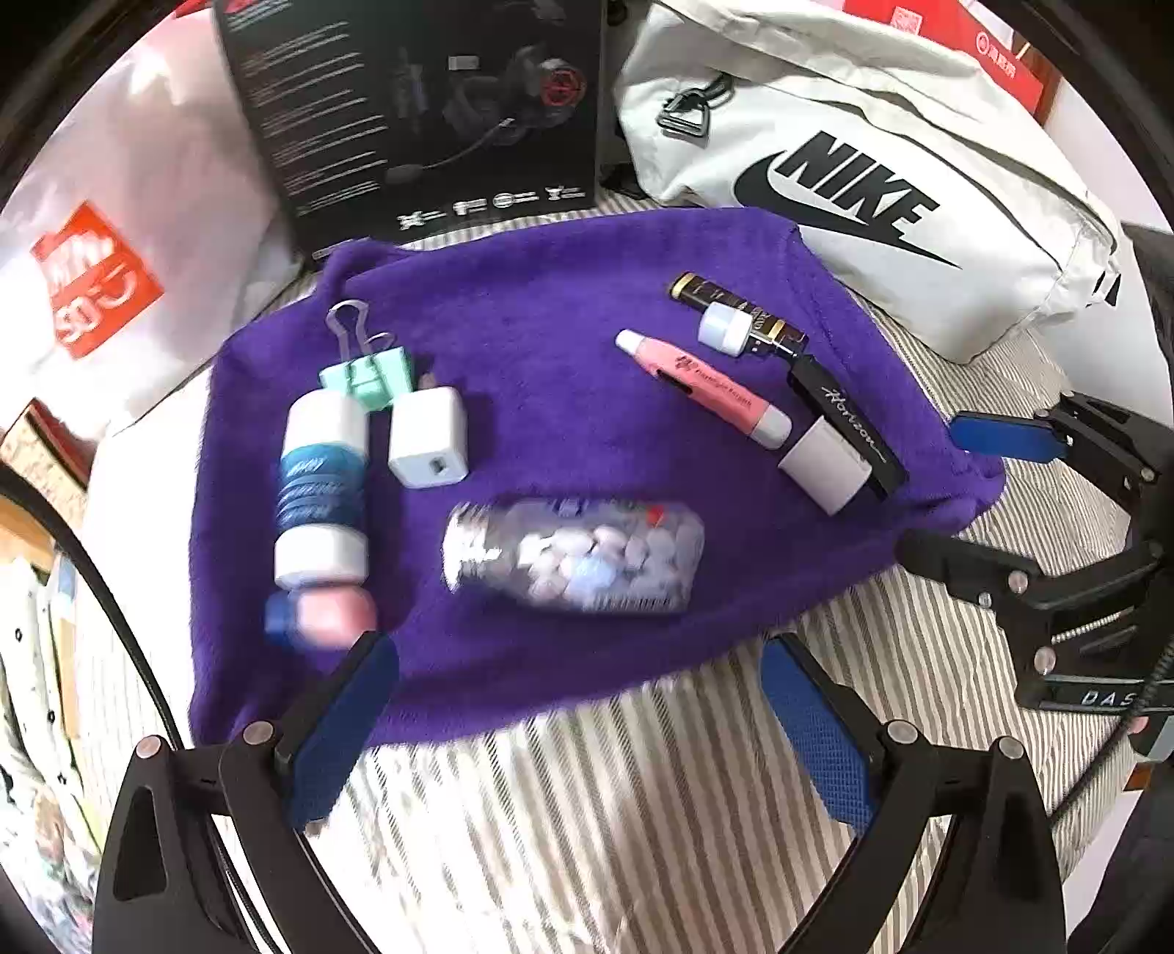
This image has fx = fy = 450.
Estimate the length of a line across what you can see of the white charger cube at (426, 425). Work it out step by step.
Actual size ≈ 3.9 cm
Edge pixels: (425, 388), (428, 487)
Size in the image = √((428 − 425)² + (487 − 388)²) = 99 px
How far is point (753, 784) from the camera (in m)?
0.140
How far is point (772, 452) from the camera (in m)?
0.188
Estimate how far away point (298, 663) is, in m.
0.148
